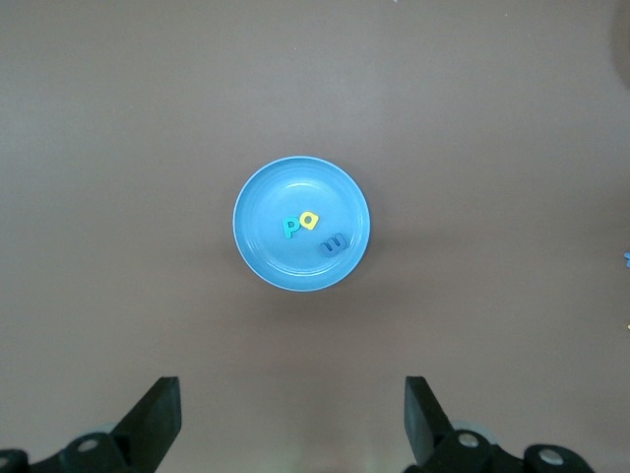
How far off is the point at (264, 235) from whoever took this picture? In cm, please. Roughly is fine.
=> Around 57 centimeters.
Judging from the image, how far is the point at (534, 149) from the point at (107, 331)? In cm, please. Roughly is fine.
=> Estimated: 72 centimeters.
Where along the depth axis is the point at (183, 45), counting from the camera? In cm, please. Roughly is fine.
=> The depth is 53 centimeters.
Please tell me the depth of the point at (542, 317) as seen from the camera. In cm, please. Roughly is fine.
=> It's roughly 59 centimeters from the lens.
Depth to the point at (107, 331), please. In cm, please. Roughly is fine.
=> Maybe 62 centimeters.
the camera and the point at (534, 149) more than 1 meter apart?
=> no
